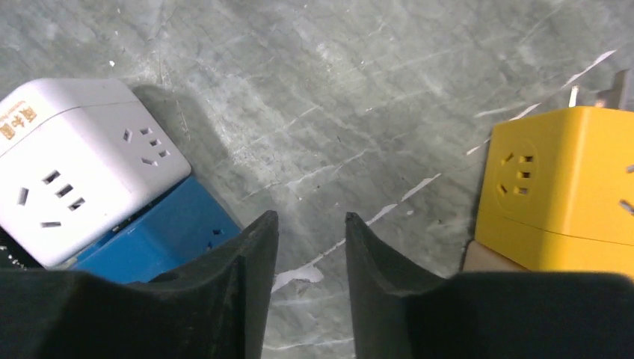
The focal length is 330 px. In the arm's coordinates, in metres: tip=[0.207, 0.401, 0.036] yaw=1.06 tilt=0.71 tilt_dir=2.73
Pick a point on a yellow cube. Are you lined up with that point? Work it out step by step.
Yellow cube: at (555, 220)
Spot straight below the gripper: (316, 204)
Offset right in the image ≈ 0.087 m
Offset up in the image ≈ 0.011 m, ignoring height (the point only appears below the landing spot because of the viewpoint)
Image right, in the arm's axes = (cos(yaw), sin(yaw)) = (cos(1.06), sin(1.06)) = (0.489, 0.872)
Image up, in the arm's axes = (-sin(yaw), cos(yaw)) = (-0.872, 0.489)
Move = offset right · image right + offset up · image up = 0.087 · (0.489, 0.872) + 0.011 · (-0.872, 0.489) = (0.033, 0.081) m
Goal = tip + move = (0.207, 0.401) + (0.033, 0.081) = (0.240, 0.482) m
Distance to move = √(0.033² + 0.081²) = 0.087 m
Lined up (within 0.02 m)? 0.087 ≥ 0.02, so no
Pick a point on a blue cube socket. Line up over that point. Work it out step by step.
Blue cube socket: at (185, 224)
Spot straight below the gripper: (316, 204)
Offset right in the image ≈ -0.050 m
Offset up in the image ≈ 0.002 m
Image right, in the arm's axes = (cos(yaw), sin(yaw)) = (cos(1.06), sin(1.06)) = (0.489, 0.872)
Image up, in the arm's axes = (-sin(yaw), cos(yaw)) = (-0.872, 0.489)
Move = offset right · image right + offset up · image up = -0.050 · (0.489, 0.872) + 0.002 · (-0.872, 0.489) = (-0.026, -0.043) m
Goal = tip + move = (0.207, 0.401) + (-0.026, -0.043) = (0.181, 0.358) m
Distance to move = √((-0.026)² + (-0.043)²) = 0.050 m
Lined up before moving (within 0.02 m)? 0.050 ≥ 0.02, so no
